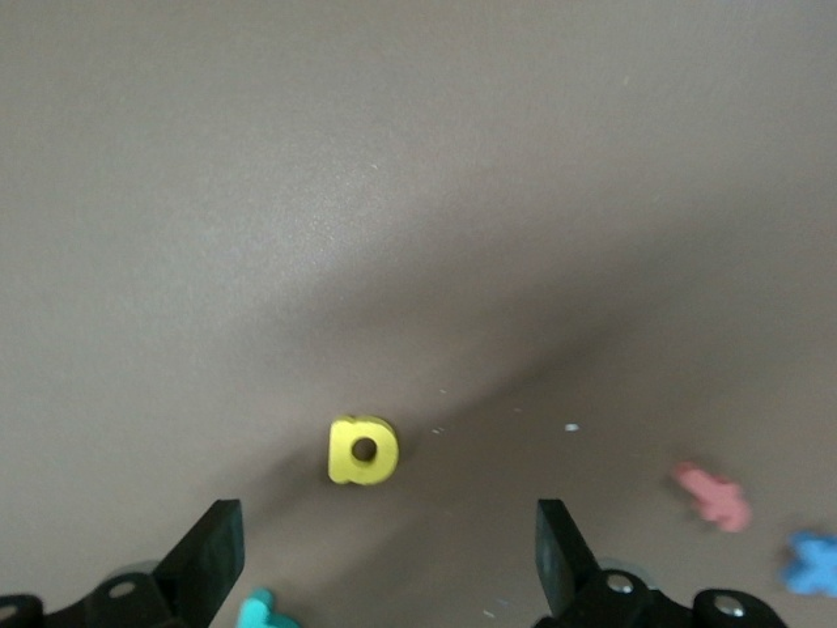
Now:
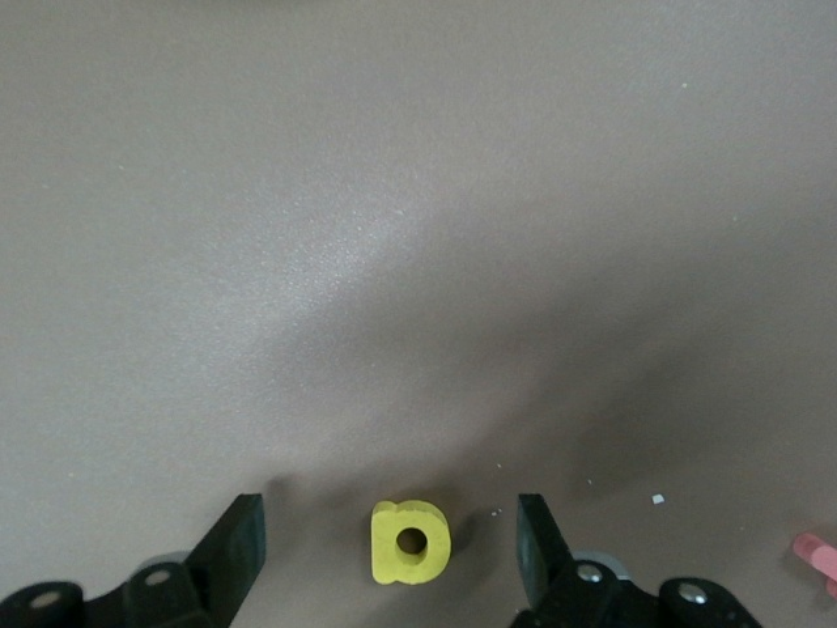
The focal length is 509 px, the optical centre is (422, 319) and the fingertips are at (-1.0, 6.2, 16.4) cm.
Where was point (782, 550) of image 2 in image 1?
[663, 473]
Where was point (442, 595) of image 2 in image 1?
[391, 497]
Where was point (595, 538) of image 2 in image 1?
[516, 457]
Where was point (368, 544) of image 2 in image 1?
[326, 451]
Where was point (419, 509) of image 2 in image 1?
[372, 422]
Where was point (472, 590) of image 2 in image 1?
[414, 493]
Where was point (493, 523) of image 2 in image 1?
[435, 439]
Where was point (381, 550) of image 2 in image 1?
[337, 454]
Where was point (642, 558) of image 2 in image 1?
[553, 473]
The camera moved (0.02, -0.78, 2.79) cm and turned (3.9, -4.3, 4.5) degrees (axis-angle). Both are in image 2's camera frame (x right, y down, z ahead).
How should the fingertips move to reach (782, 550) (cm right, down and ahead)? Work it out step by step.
In image 1: (663, 473)
Lens distortion: small
Without the rotation = (663, 473) rotated by (-3.9, 4.3, -4.5) degrees = (731, 497)
Parallax in y = 497 - 550 = -53 px
Pixels from centre = 497 - 319 = 178 px
Depth = (focal length * move down - pixels from centre * move ahead) / parallax = (509 * (-0.78) - 178 * 2.79) / (-53) = (-397.02 - 496.62) / (-53) = -893.64 / (-53) = 16.9 cm
Right of the camera ≈ 12.1 cm
Down from the camera ≈ 7.7 cm
From the fingertips = (right, down, depth) - fingertips = (12.1, 7.7, 16.9) - (-1.0, 6.2, 16.4) = (13.1, 1.5, 0.5) cm
Between the fingers? no
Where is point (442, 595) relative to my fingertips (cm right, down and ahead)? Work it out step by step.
In image 1: (391, 497)
Lens distortion: small
Without the rotation = (391, 497) rotated by (-3.9, 4.3, -4.5) degrees = (445, 537)
Parallax in y = 537 - 595 = -58 px
Pixels from centre = 537 - 319 = 218 px
Depth = (focal length * move down - pixels from centre * move ahead) / parallax = (509 * (-0.78) - 218 * 2.79) / (-58) = (-397.02 - 608.22) / (-58) = -1005.24 / (-58) = 17.3 cm
Right of the camera = (x - centre x) * depth / focal length = (442 - 422) * 17.3 / 509 = 0.7 cm
Down from the camera = (y - centre y) * depth / focal length = (595 - 319) * 17.3 / 509 = 9.4 cm
From the fingertips = (right, down, depth) - fingertips = (0.7, 9.4, 17.3) - (-1.0, 6.2, 16.4) = (1.7, 3.2, 0.9) cm
Between the fingers? no
